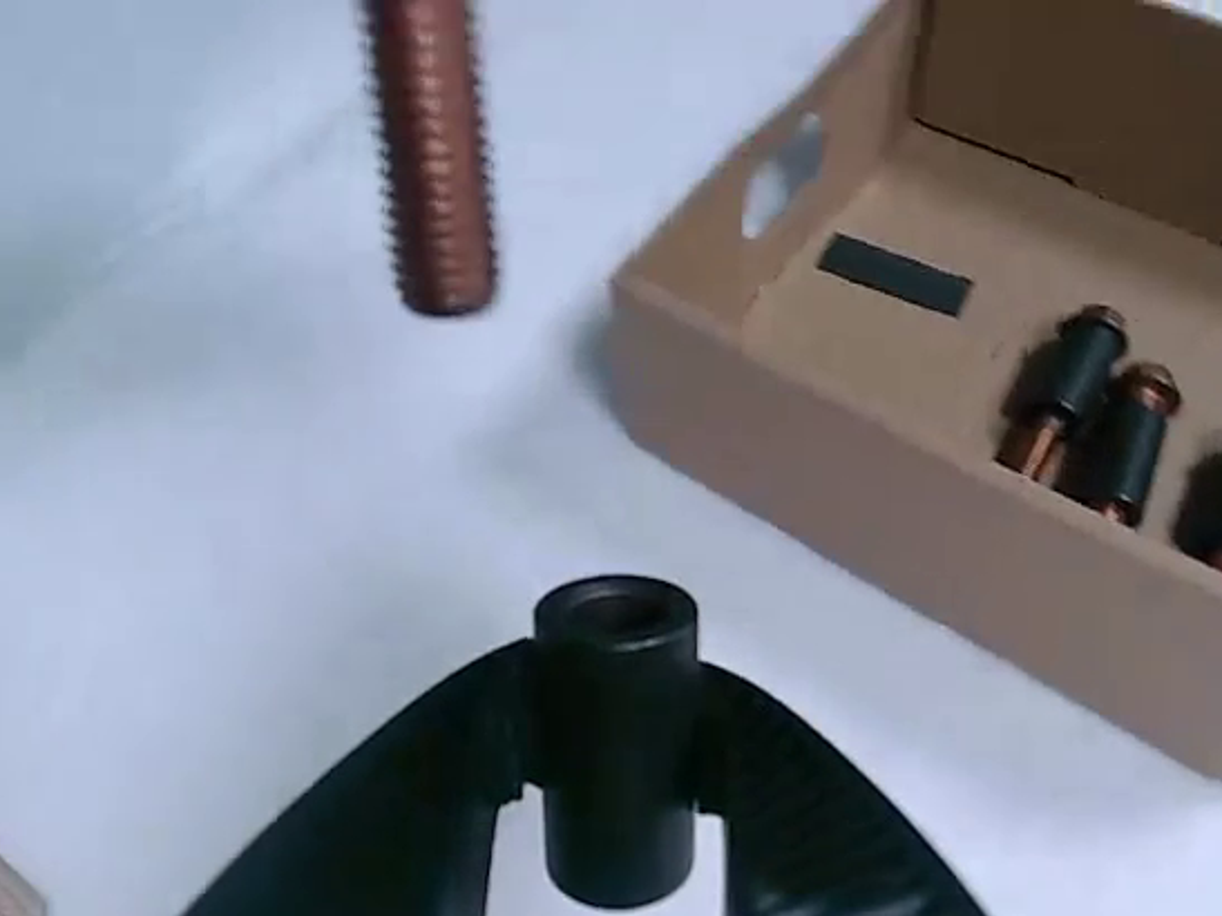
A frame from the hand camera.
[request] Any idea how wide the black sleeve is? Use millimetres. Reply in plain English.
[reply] A gripper closing on the black sleeve needs an opening of about 20 mm.
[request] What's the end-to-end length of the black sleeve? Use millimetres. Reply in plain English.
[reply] The longest visible dimension of the black sleeve is 45 mm.
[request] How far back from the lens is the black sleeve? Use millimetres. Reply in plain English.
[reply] The black sleeve appears at a camera distance of 128 mm.
